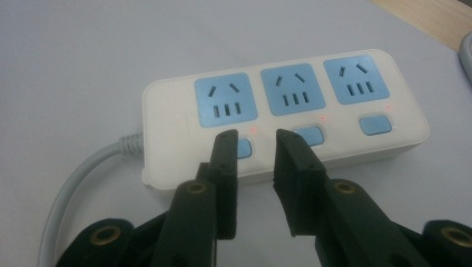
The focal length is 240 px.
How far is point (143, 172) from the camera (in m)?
0.15
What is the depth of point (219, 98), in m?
0.15
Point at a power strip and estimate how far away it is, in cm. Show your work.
Pixel: (336, 97)
Edges: (145, 139), (414, 100)
Size in the image = √((414 − 145)² + (139 − 100)²) = 272 px
True size ≈ 16.3 cm
Depth = focal length × true size / size in the image = 240 × 16.3 / 272 = 14.4 cm
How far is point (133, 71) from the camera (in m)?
0.19
